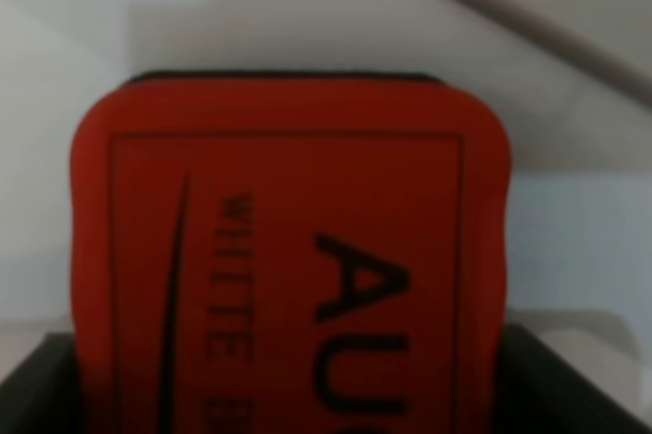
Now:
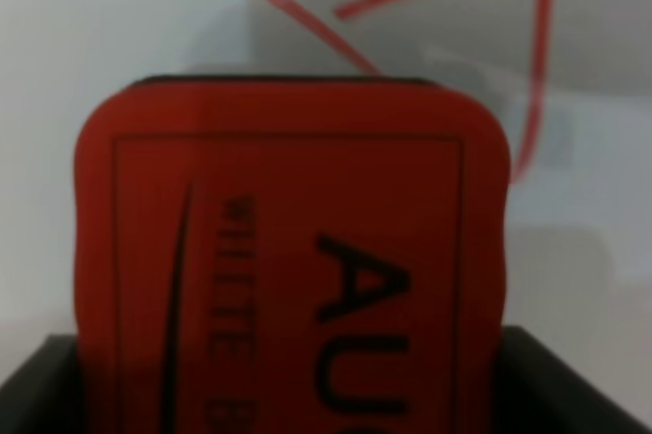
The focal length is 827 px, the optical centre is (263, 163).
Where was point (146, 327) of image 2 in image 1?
moved
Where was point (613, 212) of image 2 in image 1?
out of view
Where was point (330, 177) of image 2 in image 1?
moved
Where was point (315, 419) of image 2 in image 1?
moved
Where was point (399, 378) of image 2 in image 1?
moved
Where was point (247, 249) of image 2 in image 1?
moved
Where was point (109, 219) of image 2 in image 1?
moved
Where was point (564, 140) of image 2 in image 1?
out of view
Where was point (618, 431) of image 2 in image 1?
on the gripper
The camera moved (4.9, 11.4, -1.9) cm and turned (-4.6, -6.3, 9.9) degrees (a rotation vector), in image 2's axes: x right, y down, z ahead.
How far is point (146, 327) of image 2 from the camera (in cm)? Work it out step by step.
Match in image 1: it moved, so can't triangulate
Estimated depth: about 11.9 cm
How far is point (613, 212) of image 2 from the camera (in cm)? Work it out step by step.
Match in image 1: out of view, so can't triangulate
Estimated depth: about 17.9 cm
